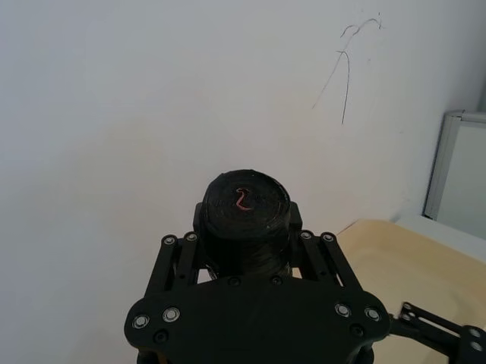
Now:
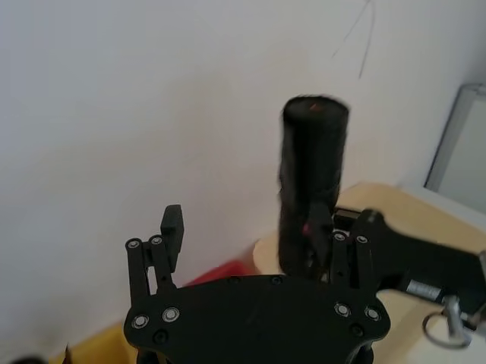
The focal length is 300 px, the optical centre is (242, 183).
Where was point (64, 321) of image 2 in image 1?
out of view
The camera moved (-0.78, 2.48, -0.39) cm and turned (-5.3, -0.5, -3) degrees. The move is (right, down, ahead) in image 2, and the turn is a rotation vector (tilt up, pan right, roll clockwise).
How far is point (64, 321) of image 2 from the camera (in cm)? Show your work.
Same point in image 1: out of view, so can't triangulate
Depth ≈ 39.2 cm
